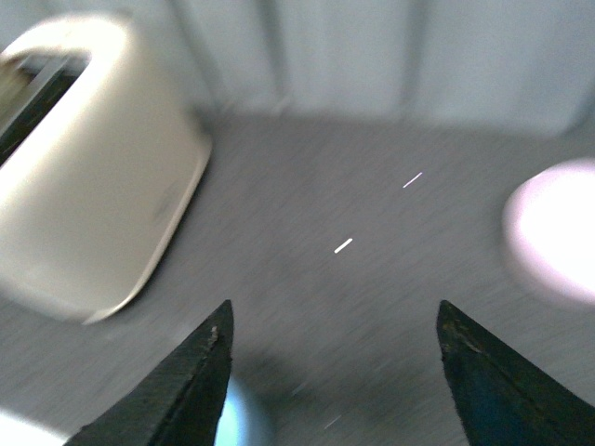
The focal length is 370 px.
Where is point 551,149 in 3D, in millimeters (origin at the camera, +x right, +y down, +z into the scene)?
(267, -83, 386)

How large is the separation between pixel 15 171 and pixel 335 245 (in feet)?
0.95

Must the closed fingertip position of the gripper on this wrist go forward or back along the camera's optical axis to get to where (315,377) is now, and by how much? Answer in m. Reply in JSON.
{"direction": "forward", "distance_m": 0.216}

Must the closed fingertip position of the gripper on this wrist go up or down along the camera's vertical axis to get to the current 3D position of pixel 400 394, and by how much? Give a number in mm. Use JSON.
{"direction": "down", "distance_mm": 114}

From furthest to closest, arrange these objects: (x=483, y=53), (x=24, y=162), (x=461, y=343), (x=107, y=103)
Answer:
(x=483, y=53)
(x=107, y=103)
(x=24, y=162)
(x=461, y=343)

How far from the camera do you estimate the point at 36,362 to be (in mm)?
345

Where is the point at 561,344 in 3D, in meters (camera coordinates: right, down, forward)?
(0.219, 0.097, 0.305)

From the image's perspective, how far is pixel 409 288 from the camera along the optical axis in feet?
1.18

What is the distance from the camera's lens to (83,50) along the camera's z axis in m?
0.31

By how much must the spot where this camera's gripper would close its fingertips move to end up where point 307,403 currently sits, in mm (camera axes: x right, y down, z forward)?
(0, 122, 202)

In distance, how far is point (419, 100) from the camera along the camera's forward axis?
37.8cm

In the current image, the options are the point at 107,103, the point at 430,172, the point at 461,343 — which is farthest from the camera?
the point at 430,172

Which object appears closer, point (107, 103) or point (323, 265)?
point (107, 103)

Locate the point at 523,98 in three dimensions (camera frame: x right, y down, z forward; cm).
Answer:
(22.4, -12.8, 36.3)

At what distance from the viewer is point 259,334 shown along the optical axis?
348 millimetres

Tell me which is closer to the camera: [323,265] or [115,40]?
[115,40]

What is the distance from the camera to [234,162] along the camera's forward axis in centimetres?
48.9

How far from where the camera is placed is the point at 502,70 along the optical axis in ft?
1.12

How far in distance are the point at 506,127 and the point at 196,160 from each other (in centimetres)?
34.2

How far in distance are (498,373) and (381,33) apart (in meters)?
0.33

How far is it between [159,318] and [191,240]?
10.0 centimetres

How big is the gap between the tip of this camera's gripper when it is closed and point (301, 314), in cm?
26.4

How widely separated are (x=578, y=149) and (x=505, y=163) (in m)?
0.07

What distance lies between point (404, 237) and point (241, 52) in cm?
26.0

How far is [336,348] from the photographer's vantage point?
1.089 feet

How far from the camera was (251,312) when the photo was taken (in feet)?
1.19
